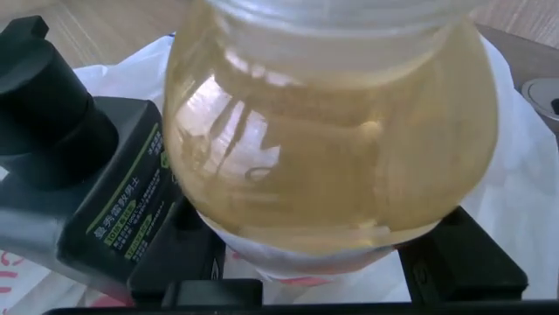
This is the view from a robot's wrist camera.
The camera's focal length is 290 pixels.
Give me the depth of point (110, 73). (Unit: cm) Answer: About 16 centimetres
Point (88, 35) vs point (521, 30), which is nearer the lens? Answer: Point (521, 30)
What's the length of the vector from point (88, 35) to point (110, 73) in cm? Answer: About 33 centimetres
Can you tell me whether point (89, 194) or point (148, 177) is closer to the camera? Answer: Point (89, 194)
Does point (150, 51) fall at a range of less than 7 centimetres from the camera? Answer: No
depth from camera for point (72, 52)
(Unit: cm) Answer: About 37 centimetres
What is the distance between point (521, 30) and point (89, 194), measured point to point in cm? Answer: About 43 centimetres
